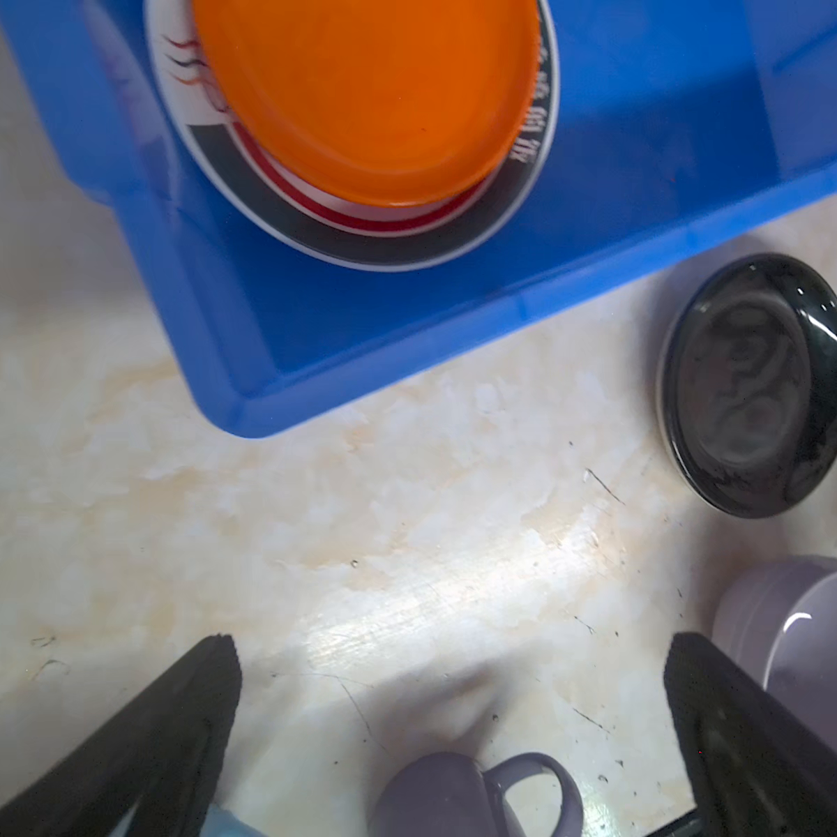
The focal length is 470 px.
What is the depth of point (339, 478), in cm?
24.7
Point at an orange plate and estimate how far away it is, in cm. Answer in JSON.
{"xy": [382, 94], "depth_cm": 21.6}
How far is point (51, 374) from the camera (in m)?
0.211
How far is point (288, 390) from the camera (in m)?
0.147
